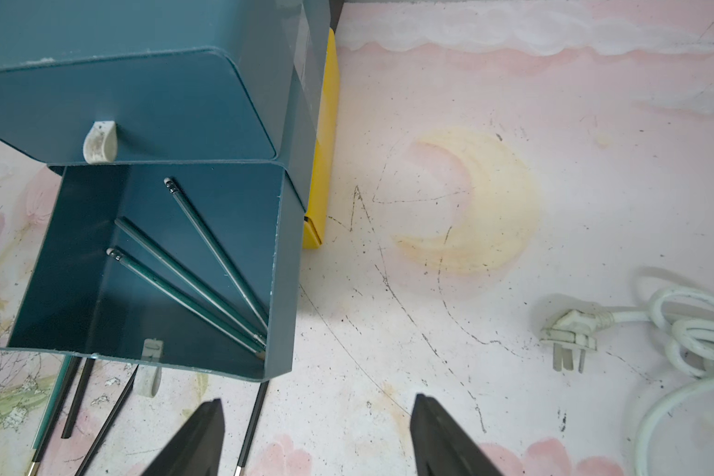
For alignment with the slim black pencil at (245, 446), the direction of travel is left.
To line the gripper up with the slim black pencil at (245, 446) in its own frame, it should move 2.5 inches to the left and 7.5 inches down.
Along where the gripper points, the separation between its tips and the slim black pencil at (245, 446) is 4.3 inches.
